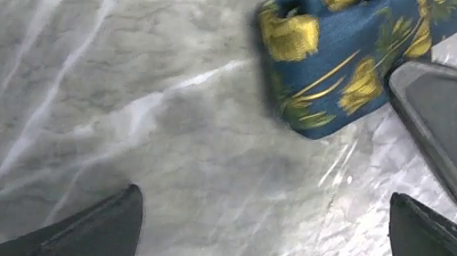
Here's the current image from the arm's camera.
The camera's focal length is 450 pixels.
Along the gripper's pointing direction, the fabric at (377,13) lies ahead of the fingertips by 6.3 cm.
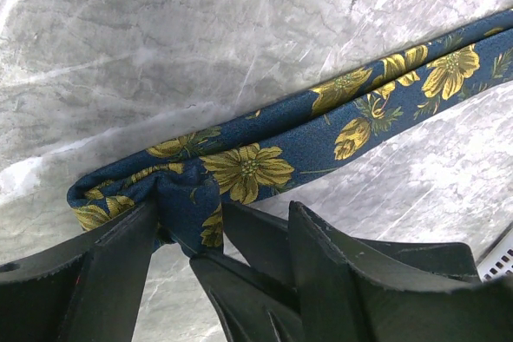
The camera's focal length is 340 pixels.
Along the gripper's pointing direction, the fabric at (272,150) lies ahead of the fingertips by 3.0 cm.
